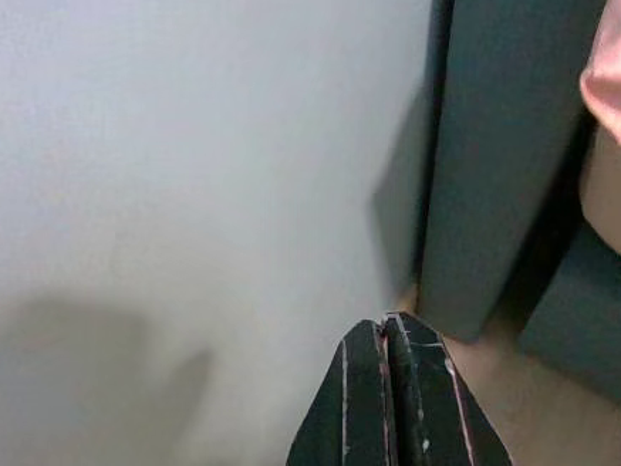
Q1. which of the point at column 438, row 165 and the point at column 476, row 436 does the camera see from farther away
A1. The point at column 438, row 165

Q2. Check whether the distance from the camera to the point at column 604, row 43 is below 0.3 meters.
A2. Yes

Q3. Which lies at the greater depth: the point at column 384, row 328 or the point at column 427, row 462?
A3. The point at column 384, row 328

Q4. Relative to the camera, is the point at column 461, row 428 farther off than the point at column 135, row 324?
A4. No

